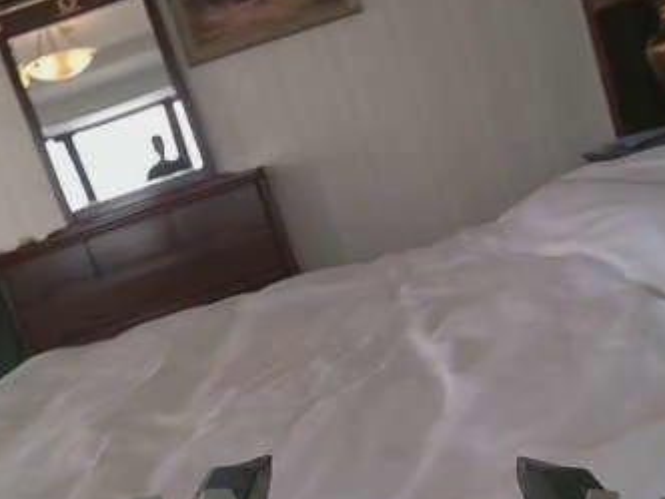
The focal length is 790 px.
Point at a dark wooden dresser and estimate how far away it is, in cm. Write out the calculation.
Location: (205, 241)
Opposite edges: (10, 310), (279, 216)
Apparent size = sqrt((279 - 10)**2 + (310 - 216)**2) = 285 px
Physical size ~ 113.0 cm
Depth = focal length * physical size / apparent size = 790 * 113.0 / 285 = 313.2 cm
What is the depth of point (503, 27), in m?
3.499
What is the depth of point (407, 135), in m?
3.566
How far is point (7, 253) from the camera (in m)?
3.074
